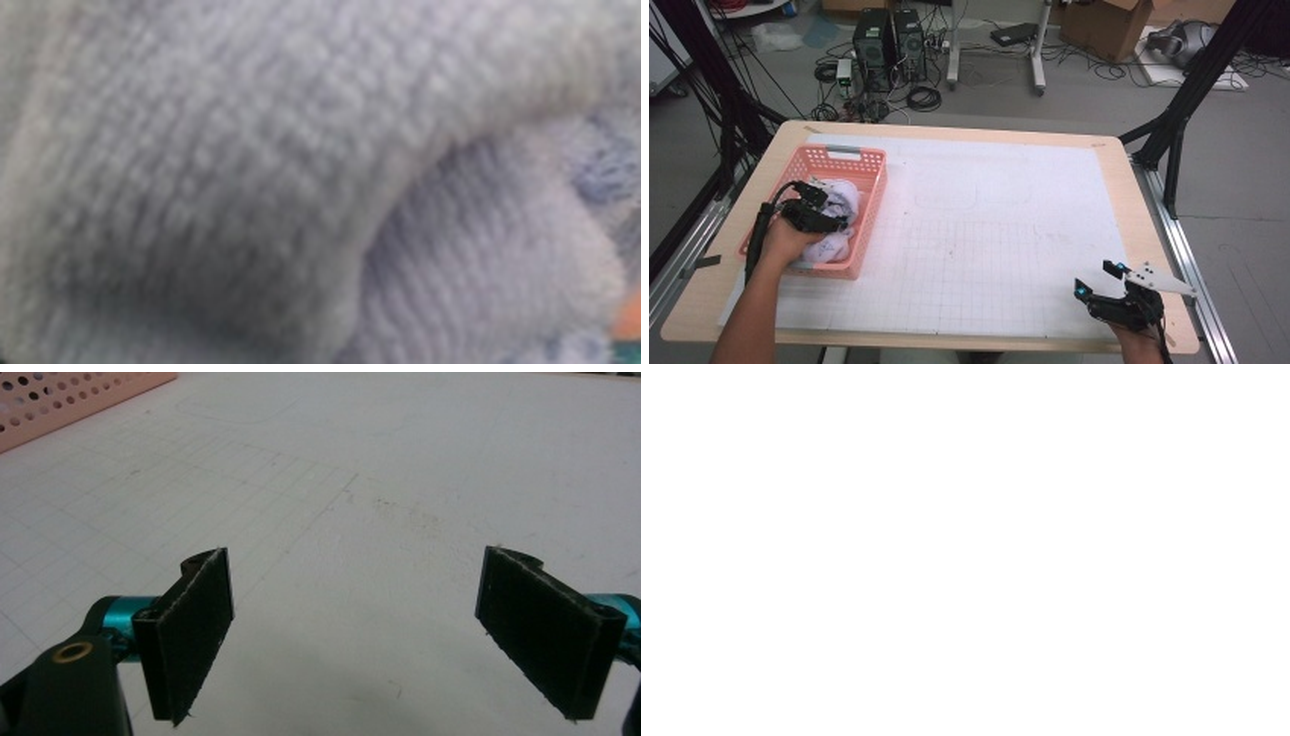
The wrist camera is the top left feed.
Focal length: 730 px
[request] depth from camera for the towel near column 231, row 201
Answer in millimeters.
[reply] The camera is 55 mm from the towel near column 231, row 201.
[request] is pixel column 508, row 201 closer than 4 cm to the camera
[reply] no
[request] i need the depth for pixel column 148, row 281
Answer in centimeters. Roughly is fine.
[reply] Somewhere near 6 cm.
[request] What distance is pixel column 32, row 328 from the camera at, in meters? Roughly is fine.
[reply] Roughly 0.06 m from the viewpoint.
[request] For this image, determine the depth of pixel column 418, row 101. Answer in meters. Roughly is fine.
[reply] I'd estimate 0.06 m.
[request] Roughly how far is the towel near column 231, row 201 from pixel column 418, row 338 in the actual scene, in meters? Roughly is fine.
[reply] They're about 0.02 m apart.
